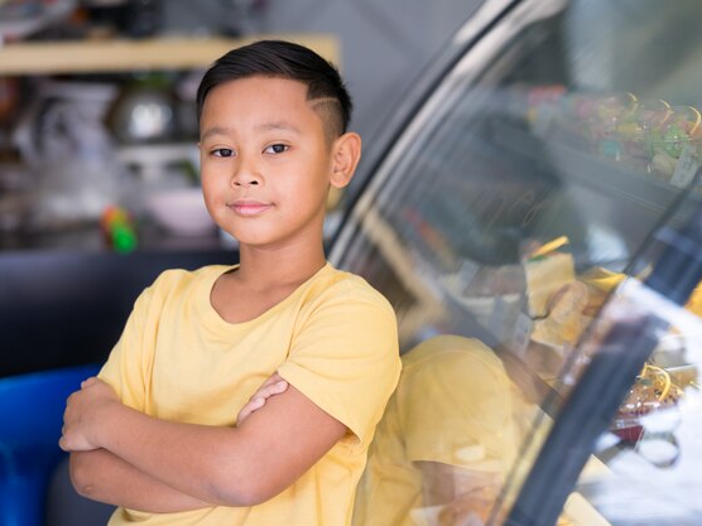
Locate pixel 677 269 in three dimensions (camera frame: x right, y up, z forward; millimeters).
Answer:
(247, -5, 831)

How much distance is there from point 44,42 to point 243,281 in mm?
1920

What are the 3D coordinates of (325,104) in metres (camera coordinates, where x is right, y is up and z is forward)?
(-0.02, 0.15, 1.04)

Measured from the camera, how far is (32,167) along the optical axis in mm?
2776

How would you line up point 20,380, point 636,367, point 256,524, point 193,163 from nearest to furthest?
point 636,367 < point 256,524 < point 20,380 < point 193,163

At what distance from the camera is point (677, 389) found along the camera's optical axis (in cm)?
92

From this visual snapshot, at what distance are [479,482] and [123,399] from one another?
1.19ft

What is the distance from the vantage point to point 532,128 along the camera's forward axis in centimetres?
148

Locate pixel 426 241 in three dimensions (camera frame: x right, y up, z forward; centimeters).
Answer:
(11, 3, 156)

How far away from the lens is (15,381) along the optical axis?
1.51m

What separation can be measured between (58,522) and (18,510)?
21 centimetres

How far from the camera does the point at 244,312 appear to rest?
105 centimetres

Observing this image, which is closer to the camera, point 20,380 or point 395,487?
point 395,487

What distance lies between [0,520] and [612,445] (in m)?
1.03

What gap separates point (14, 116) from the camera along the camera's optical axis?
2.82 metres

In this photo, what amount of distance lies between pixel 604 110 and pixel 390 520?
56 cm

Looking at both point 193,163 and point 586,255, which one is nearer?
point 586,255

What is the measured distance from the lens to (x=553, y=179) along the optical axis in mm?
1328

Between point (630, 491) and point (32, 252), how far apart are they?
5.95 feet

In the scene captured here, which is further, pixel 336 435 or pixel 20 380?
pixel 20 380

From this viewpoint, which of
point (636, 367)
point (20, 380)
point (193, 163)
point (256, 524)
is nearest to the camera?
point (636, 367)

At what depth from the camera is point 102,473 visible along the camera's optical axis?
3.42 feet

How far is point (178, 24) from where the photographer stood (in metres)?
3.27
